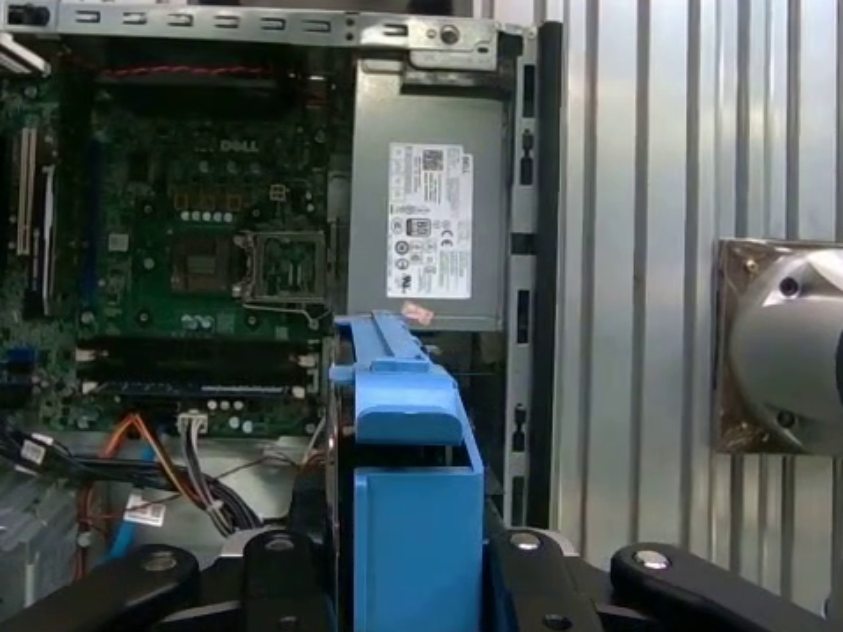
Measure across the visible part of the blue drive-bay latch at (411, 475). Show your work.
Actual size: about 2.1 cm
Opposite edges: (354, 481), (482, 469)
Apparent size = sqrt((482 - 354)^2 + (481 - 469)^2) = 129 px
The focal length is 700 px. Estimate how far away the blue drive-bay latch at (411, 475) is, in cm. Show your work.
Distance from the camera = focal length * actual size / apparent size = 700 * 2.1 / 129 = 11.4 cm
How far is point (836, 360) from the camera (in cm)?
42.7
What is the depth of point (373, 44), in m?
0.342
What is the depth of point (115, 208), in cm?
48.5
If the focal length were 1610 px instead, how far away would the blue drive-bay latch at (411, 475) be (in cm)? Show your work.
Distance from the camera = focal length * actual size / apparent size = 1610 * 2.1 / 129 = 26.2 cm
